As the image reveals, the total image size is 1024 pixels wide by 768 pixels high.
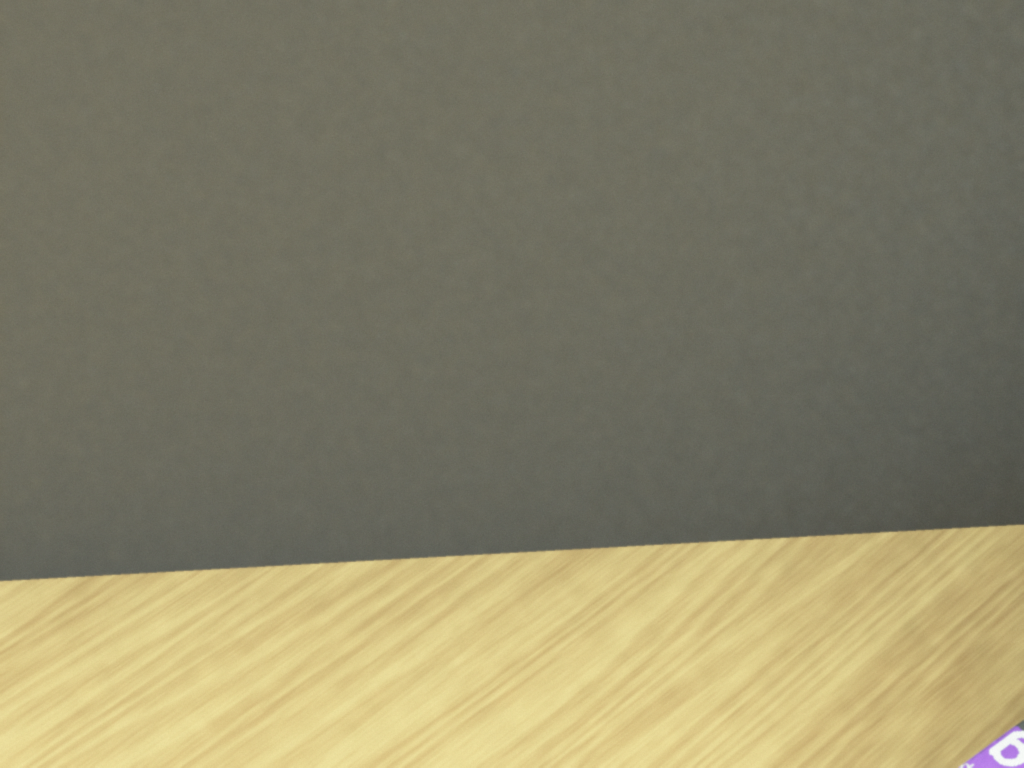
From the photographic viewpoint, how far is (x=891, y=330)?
23.36 inches

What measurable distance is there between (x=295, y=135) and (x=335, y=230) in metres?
0.03

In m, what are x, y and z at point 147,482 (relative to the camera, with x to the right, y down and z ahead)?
(-0.091, 0.025, 0.608)

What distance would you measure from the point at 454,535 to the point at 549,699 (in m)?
0.05

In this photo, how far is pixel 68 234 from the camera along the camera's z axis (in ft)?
1.79

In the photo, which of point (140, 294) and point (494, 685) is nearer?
point (140, 294)

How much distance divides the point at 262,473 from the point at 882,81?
18.6 cm

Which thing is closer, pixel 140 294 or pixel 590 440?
pixel 140 294

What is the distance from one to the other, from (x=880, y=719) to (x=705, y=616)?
0.05m

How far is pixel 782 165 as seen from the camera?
1.803 feet

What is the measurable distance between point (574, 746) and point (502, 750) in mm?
18

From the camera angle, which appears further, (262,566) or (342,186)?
(262,566)

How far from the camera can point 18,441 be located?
0.59m

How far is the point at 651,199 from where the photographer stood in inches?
21.79

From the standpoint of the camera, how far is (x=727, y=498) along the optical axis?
635 mm

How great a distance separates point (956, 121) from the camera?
1.788ft

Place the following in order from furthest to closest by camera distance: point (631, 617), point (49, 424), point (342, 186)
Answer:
point (631, 617)
point (49, 424)
point (342, 186)

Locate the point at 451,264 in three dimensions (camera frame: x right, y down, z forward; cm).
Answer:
(-1.4, -2.8, 56.3)

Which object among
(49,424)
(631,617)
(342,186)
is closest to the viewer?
(342,186)

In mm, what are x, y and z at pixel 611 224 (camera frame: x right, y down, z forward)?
(23, -37, 558)

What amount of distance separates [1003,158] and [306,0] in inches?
6.53

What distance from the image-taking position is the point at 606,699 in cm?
61.2

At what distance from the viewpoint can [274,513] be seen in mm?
622
